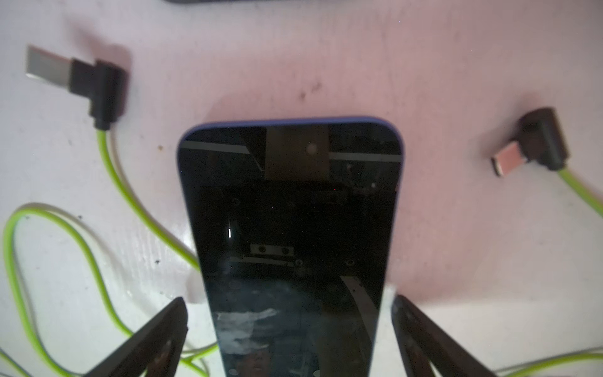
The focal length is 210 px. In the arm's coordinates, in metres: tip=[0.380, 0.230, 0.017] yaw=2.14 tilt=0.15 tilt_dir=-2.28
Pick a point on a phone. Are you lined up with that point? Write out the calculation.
Phone: at (290, 187)
Spot straight below the gripper: (292, 308)
Gap right in the image ≈ -0.001 m
Gap up in the image ≈ 0.056 m
Image right, in the arm's axes = (cos(yaw), sin(yaw)) = (cos(2.14), sin(2.14)) = (-0.539, 0.842)
Image up, in the arm's axes = (-sin(yaw), cos(yaw)) = (-0.842, -0.539)
Move = gap right × image right + gap up × image up = -0.001 × (-0.539, 0.842) + 0.056 × (-0.842, -0.539) = (-0.047, -0.031) m
New position = tip + move = (0.380, 0.230) + (-0.047, -0.031) = (0.333, 0.199) m
Length of the move = √((-0.047)² + (-0.031)²) = 0.056 m
Lined up (within 0.02 m)? 0.056 ≥ 0.02, so no
